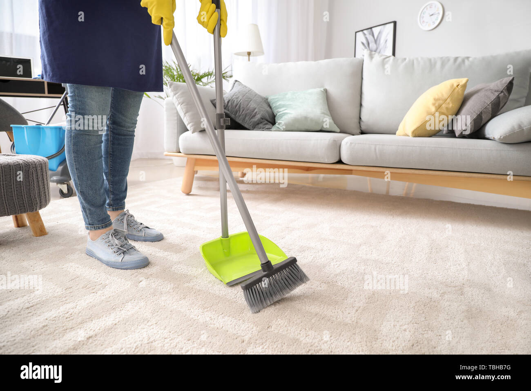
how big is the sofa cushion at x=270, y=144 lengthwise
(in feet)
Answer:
Around 3ft.
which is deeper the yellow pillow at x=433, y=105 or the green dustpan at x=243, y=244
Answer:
The yellow pillow.
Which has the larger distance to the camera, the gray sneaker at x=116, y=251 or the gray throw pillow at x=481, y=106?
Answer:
The gray throw pillow.
